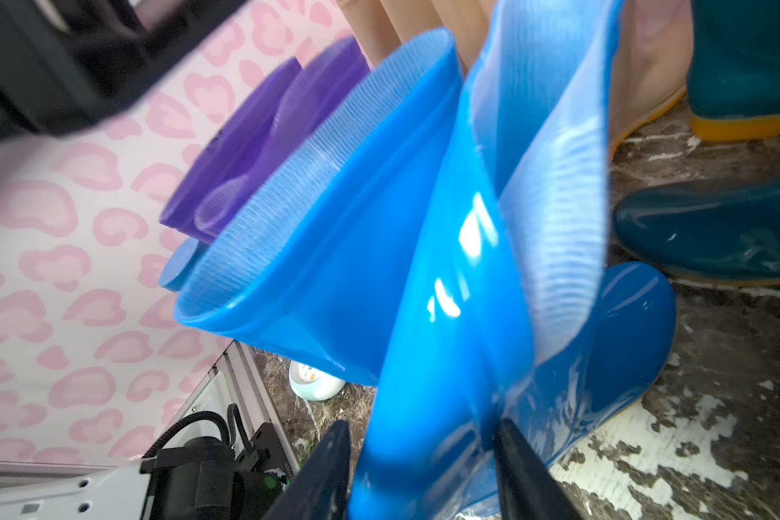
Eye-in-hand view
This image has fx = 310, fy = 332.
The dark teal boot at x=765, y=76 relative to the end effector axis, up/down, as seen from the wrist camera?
10.1 cm up in the tool frame.
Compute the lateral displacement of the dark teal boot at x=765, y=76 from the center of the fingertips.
Close to 29.5 cm right.
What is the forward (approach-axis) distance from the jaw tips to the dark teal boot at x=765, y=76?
24.3 cm forward.
